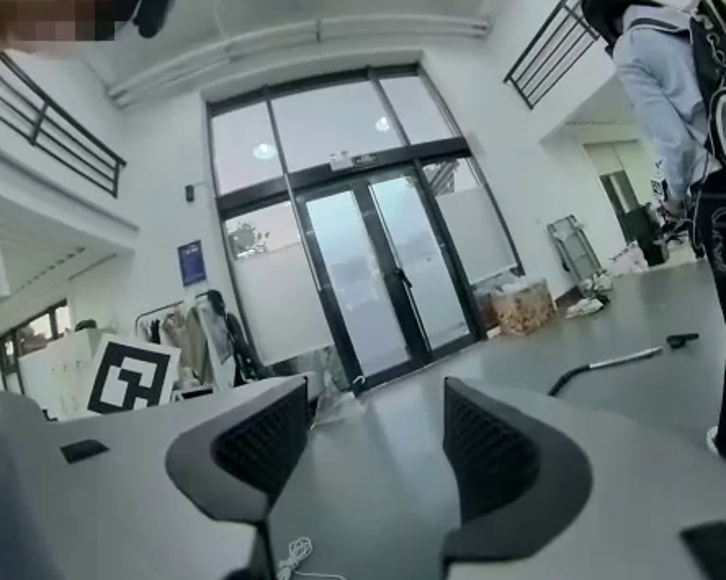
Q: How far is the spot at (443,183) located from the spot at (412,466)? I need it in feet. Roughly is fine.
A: Estimated: 11 feet.
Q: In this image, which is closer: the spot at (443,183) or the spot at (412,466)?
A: It looks like the spot at (412,466) is nearer.
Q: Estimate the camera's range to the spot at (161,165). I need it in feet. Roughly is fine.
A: I'd estimate 8 feet.
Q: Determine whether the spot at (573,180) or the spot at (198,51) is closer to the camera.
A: The spot at (198,51) is closer.
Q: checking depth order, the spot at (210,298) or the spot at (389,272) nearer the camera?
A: The spot at (210,298) is closer to the camera.
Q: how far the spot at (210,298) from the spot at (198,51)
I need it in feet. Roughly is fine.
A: Roughly 12 feet.
